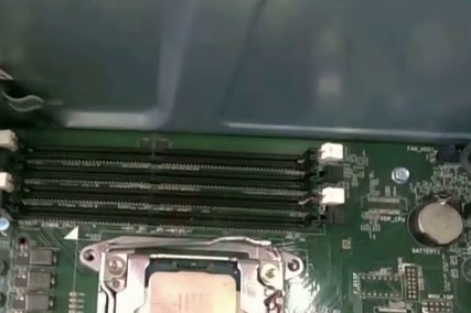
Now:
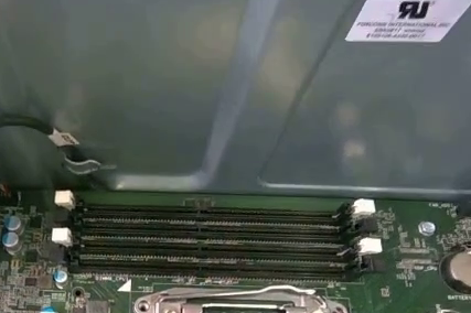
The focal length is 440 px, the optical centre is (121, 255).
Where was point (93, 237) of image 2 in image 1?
[39, 181]
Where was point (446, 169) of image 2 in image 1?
[426, 110]
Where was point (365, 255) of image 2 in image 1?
[328, 205]
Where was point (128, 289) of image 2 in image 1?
[75, 237]
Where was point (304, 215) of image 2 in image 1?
[269, 158]
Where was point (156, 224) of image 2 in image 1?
[106, 167]
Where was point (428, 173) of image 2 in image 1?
[406, 114]
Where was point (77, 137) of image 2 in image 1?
[10, 70]
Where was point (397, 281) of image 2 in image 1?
[360, 232]
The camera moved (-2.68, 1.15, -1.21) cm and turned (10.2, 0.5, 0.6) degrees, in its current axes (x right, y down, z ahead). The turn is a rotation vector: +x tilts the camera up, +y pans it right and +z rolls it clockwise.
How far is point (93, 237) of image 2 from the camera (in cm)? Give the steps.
Same point in image 1: (39, 181)
Lens distortion: small
Without the rotation = (39, 181) rotated by (-10.2, -0.5, -0.6) degrees = (36, 261)
Shift in x = 36 - 93 = -57 px
Pixels from centre = 36 - 121 = -85 px
Depth = (focal length × move right - pixels from centre × move ahead) / shift = (440 × (-2.68) - (-85) × (-1.21)) / (-57) = (-1179.2 - 102.85) / (-57) = -1282.05 / (-57) = 22.5 cm
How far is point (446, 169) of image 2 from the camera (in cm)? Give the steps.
Same point in image 1: (426, 110)
Lens distortion: too large to triangulate
Depth by eye ≈ 20.5 cm
